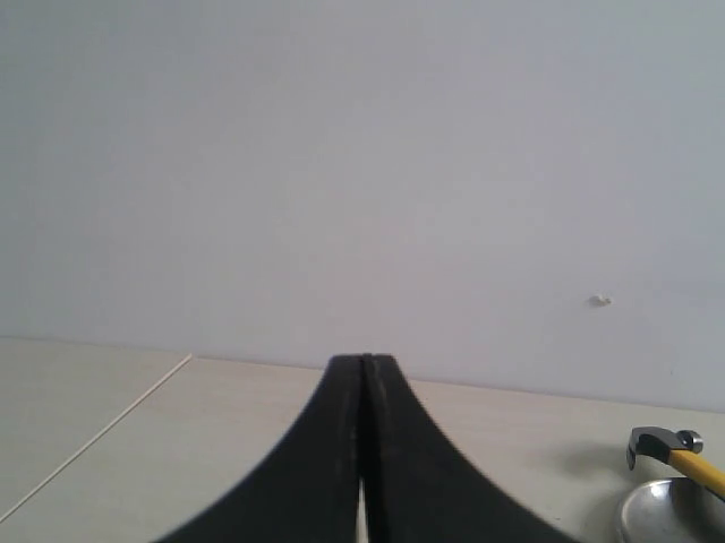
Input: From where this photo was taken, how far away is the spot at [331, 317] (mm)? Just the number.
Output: 685
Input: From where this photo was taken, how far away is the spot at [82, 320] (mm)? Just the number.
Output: 762
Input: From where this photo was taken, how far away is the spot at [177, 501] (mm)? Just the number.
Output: 471
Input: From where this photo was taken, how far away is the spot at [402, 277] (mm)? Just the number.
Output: 650
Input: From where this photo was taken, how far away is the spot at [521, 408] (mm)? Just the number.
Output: 633
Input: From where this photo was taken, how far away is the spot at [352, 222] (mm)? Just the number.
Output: 640
